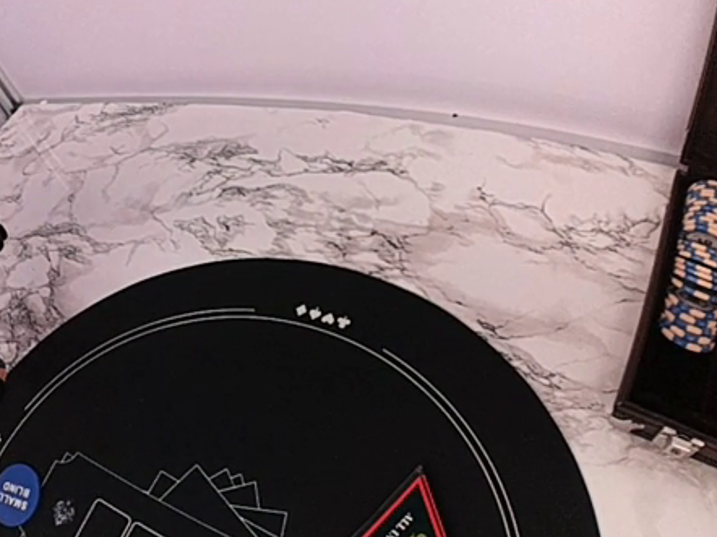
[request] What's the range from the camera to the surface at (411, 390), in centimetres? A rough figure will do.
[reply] roughly 34cm
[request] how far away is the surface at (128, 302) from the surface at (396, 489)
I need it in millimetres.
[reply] roughly 257mm
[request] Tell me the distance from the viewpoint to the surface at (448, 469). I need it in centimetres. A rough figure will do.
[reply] roughly 31cm
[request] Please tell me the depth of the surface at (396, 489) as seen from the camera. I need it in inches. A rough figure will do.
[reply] roughly 12in
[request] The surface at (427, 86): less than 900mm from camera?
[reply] yes
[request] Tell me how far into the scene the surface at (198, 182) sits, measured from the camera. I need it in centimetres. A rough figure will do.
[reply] roughly 49cm
